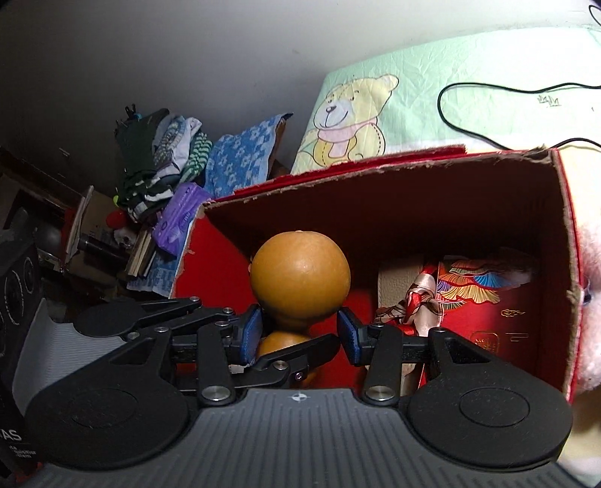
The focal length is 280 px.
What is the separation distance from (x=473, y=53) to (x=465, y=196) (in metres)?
0.345

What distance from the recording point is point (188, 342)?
90 mm

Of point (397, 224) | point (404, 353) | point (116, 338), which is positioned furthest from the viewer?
point (397, 224)

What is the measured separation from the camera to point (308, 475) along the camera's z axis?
3.3 centimetres

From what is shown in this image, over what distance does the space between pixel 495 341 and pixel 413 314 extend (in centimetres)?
6.3

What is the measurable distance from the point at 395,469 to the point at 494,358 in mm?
48

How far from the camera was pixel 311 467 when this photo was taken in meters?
0.035

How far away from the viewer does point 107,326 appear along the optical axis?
128mm

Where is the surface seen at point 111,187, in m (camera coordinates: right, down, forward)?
(-1.224, -0.365, 1.478)

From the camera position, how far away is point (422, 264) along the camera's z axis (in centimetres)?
20.5

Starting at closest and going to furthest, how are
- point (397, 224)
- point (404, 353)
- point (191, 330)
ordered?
point (404, 353)
point (191, 330)
point (397, 224)

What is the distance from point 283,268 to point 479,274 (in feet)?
0.463

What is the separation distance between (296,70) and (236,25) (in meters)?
0.165

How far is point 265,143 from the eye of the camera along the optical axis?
54.3 cm

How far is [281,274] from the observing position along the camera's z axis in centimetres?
12.7

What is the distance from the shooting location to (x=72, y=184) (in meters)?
1.667

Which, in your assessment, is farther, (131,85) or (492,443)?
(131,85)

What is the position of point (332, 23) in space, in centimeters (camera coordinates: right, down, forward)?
(5.7, -40.3, 39.2)

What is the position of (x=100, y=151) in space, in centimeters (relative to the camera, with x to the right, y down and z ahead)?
(-99.3, -45.6, 106.5)

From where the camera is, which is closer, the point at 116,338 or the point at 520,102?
the point at 116,338

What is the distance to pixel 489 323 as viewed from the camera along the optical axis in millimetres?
151

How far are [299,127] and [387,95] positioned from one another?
364mm

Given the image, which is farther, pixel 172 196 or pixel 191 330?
pixel 172 196
